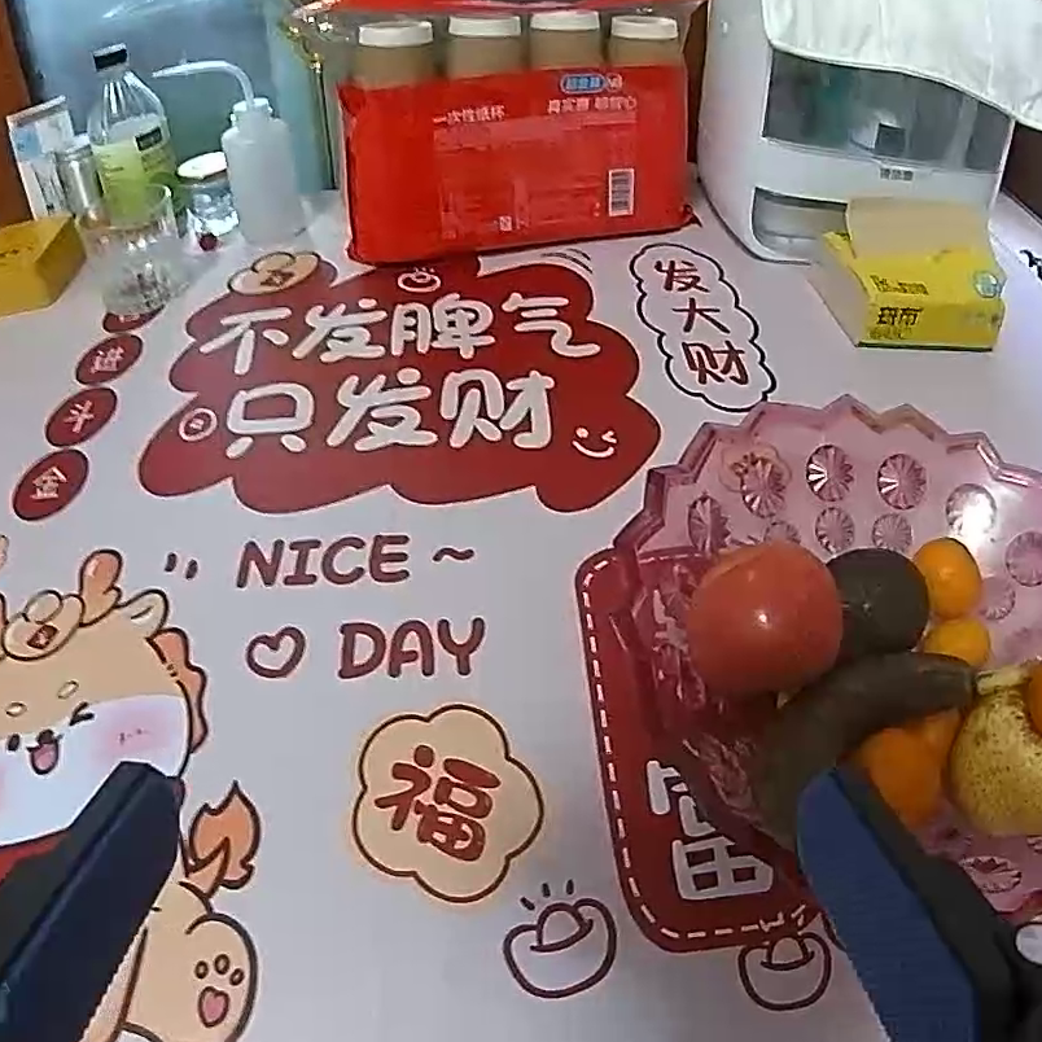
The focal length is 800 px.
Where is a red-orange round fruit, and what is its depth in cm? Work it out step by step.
Location: (767, 607)
Edges: (753, 546), (775, 692)
Size in pixels = sqrt((775 - 753)^2 + (692 - 546)^2) = 148 px
True size ≈ 5.7 cm
Depth = focal length * true size / size in pixels = 800 * 5.7 / 148 = 30.8 cm
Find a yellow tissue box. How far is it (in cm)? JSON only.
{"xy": [18, 268], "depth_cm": 58.6}
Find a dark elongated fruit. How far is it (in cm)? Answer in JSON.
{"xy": [861, 695], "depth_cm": 27.8}
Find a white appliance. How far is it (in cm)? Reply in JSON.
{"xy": [868, 57], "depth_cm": 43.2}
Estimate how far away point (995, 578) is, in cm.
35.4
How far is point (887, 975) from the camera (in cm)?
7.8
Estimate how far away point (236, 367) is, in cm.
52.9
